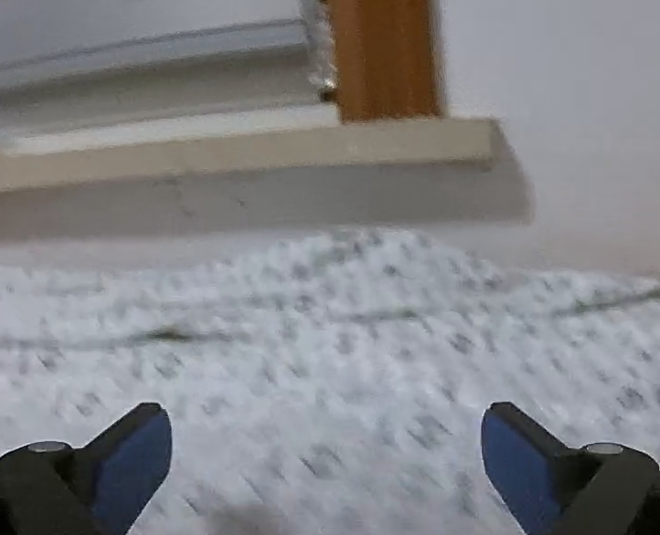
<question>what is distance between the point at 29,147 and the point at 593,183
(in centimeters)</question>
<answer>44.9</answer>
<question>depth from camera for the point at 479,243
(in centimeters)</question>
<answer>45.4</answer>
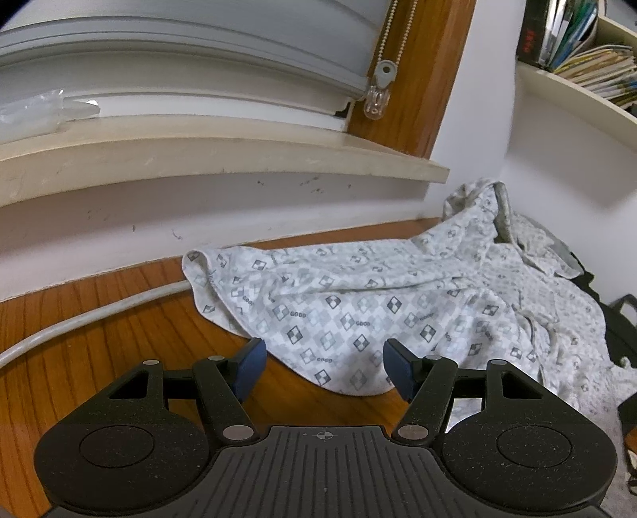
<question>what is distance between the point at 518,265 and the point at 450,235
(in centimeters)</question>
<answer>13.2</answer>
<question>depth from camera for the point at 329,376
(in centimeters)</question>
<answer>17.1</answer>
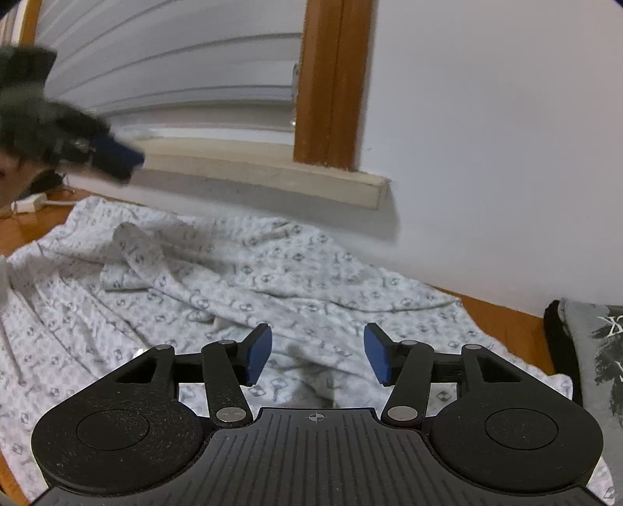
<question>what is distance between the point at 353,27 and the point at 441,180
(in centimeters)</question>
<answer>19.0</answer>
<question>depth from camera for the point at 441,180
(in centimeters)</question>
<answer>27.9</answer>
